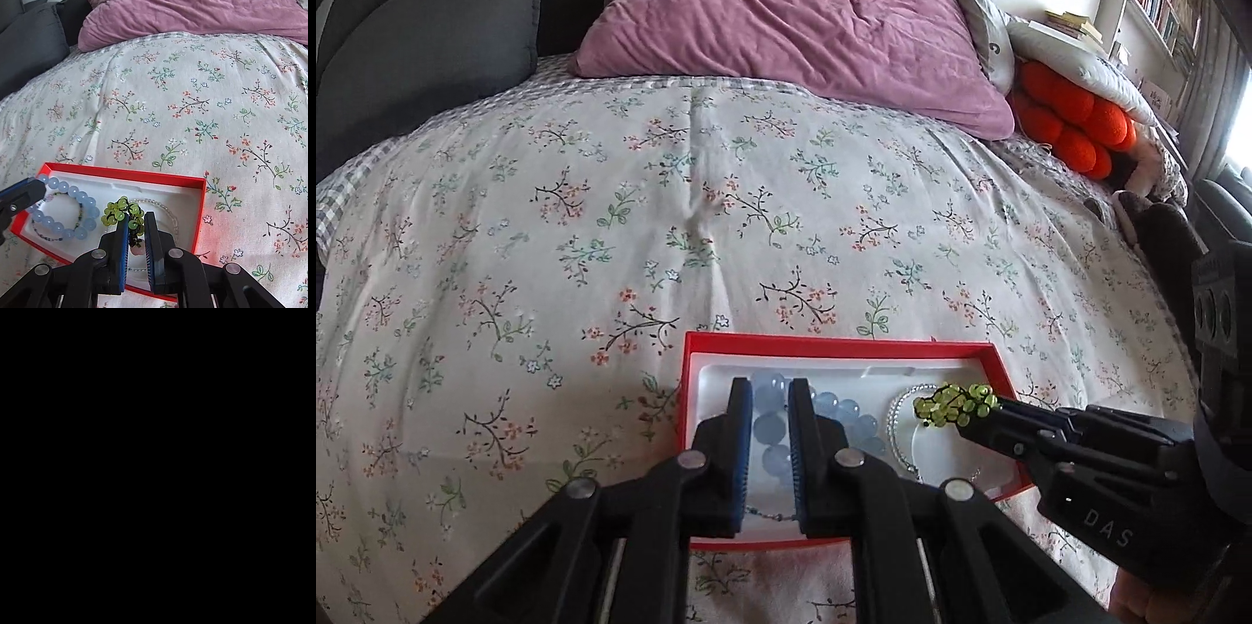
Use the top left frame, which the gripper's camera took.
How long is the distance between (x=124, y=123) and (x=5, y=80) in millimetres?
721

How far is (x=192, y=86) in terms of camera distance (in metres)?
0.271

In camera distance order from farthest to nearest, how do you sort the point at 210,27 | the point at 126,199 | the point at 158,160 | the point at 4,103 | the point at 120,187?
the point at 4,103 → the point at 210,27 → the point at 158,160 → the point at 120,187 → the point at 126,199

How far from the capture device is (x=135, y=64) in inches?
12.65

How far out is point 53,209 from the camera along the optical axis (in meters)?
0.168

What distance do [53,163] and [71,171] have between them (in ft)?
0.080

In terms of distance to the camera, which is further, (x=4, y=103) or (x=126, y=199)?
(x=4, y=103)

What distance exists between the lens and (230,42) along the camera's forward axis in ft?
1.000

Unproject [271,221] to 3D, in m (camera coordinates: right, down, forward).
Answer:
(0.115, 0.061, 0.145)

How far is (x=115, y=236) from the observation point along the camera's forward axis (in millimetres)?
89

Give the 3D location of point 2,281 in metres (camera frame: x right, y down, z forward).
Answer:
(-0.208, 0.174, 0.145)

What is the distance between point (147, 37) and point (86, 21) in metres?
0.253

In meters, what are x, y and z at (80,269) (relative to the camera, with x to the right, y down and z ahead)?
(-0.029, 0.047, 0.061)

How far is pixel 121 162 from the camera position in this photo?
0.232m

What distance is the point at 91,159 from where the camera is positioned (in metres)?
0.245

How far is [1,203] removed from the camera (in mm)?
96

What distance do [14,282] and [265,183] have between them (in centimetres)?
32.9

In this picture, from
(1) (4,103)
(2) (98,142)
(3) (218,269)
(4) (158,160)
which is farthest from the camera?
(1) (4,103)

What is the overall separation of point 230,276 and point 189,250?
6.1 centimetres

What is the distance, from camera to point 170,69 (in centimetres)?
29.1

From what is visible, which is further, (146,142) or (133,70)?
(133,70)

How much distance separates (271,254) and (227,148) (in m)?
0.127

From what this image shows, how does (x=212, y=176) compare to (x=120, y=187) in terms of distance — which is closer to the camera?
(x=120, y=187)
